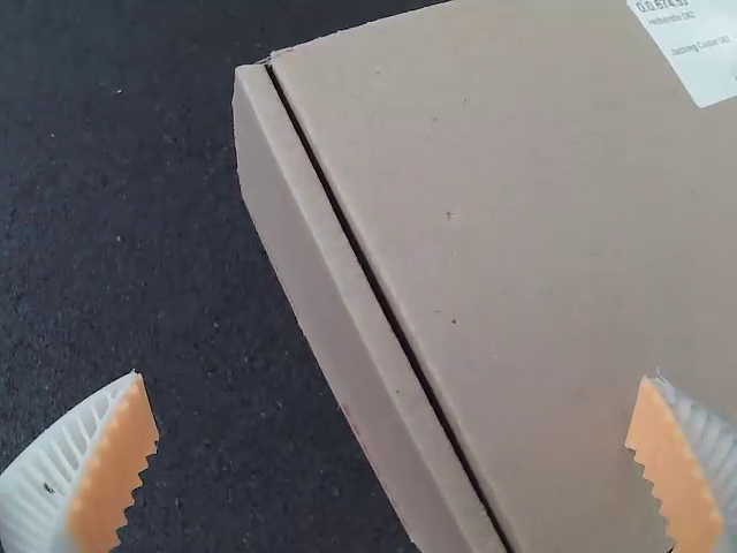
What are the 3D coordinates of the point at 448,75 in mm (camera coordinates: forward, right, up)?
(123, 10, 43)

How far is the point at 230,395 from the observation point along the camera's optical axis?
0.624 ft

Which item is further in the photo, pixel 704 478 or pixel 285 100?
pixel 285 100

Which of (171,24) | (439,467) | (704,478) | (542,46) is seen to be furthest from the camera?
(171,24)

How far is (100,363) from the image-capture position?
182 millimetres

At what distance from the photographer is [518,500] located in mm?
111

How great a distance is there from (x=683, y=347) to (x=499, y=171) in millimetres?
55

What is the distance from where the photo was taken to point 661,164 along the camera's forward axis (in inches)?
5.19

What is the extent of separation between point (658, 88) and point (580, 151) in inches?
1.32

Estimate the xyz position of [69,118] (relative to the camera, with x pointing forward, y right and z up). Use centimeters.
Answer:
(19.1, -11.7, 6.1)

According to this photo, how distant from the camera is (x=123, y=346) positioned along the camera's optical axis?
0.185 meters

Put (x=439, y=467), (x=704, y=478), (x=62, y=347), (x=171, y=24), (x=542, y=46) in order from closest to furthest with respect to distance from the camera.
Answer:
(x=704, y=478)
(x=439, y=467)
(x=542, y=46)
(x=62, y=347)
(x=171, y=24)

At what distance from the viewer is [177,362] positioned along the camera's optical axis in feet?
0.617

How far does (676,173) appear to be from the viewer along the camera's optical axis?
0.434 ft

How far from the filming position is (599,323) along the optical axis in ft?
0.396

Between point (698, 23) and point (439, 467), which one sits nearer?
point (439, 467)

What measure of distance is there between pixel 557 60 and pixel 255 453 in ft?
0.469

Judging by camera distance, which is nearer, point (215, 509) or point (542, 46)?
point (542, 46)

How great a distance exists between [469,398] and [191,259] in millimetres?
117

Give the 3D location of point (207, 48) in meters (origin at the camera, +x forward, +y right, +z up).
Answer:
(0.207, -0.069, 0.087)

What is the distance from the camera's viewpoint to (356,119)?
0.384 ft

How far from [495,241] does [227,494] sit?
122 mm

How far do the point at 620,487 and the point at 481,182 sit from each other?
0.221 feet
